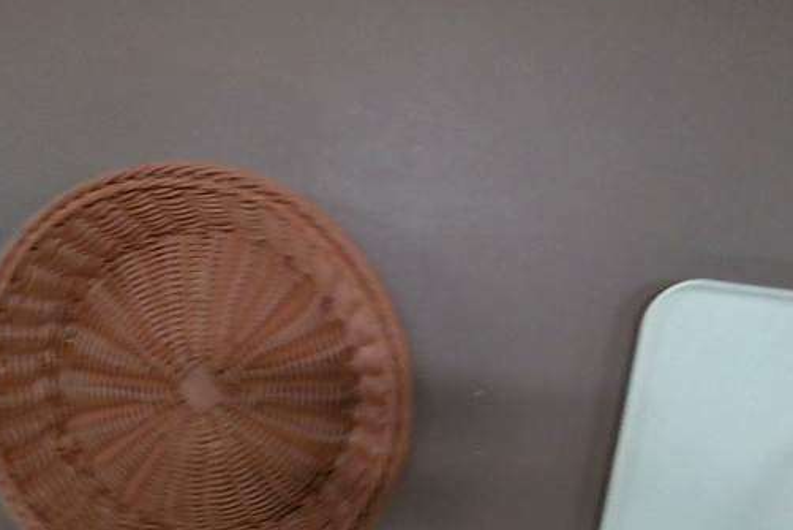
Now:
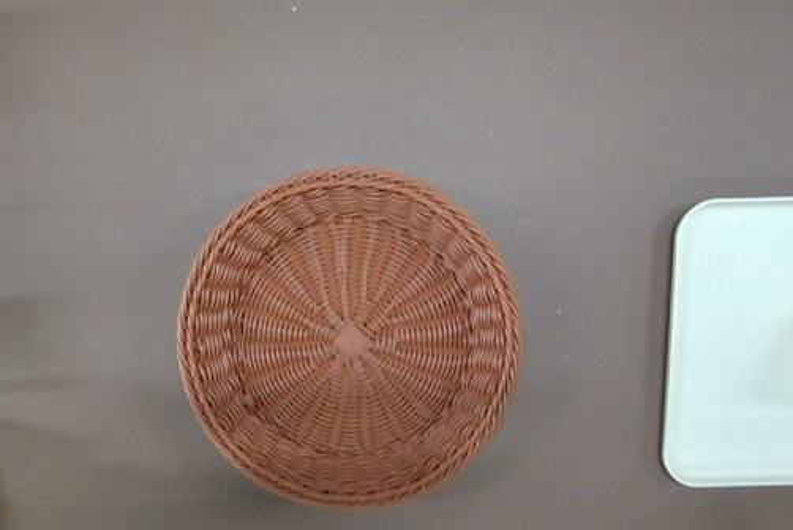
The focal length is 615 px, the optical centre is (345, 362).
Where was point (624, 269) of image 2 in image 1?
[570, 352]
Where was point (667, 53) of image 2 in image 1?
[666, 77]
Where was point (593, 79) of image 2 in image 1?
[562, 98]
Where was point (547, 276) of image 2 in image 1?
[468, 344]
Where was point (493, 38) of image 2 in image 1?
[439, 25]
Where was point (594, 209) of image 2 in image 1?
[542, 268]
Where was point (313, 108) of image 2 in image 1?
[196, 83]
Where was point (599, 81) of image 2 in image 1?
[571, 101]
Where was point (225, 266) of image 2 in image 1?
[45, 269]
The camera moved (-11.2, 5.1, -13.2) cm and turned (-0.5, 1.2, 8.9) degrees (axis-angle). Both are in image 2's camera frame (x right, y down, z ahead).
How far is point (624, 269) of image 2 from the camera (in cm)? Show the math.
Same point in image 1: (570, 352)
Lens distortion: small
With the camera's turn undone = (570, 352) rotated by (0.5, -1.2, -8.9) degrees = (551, 313)
Parallax in x = 551 − 624 = -73 px
Pixels from centre = 551 − 345 = 206 px
Depth = (focal length × move right − pixels from centre × move ahead) / parallax = (615 × (-11.2) − 206 × (-13.2)) / (-73) = (-6888 − (-2719.2)) / (-73) = -4168.8 / (-73) = 57.1 cm
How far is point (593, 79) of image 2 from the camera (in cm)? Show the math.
Same point in image 1: (562, 98)
Lens distortion: small
With the camera's turn undone = (562, 98) rotated by (0.5, -1.2, -8.9) degrees = (505, 64)
Parallax in x = 505 − 593 = -88 px
Pixels from centre = 505 − 345 = 160 px
Depth = (focal length × move right − pixels from centre × move ahead) / parallax = (615 × (-11.2) − 160 × (-13.2)) / (-88) = (-6888 − (-2112)) / (-88) = -4776 / (-88) = 54.3 cm
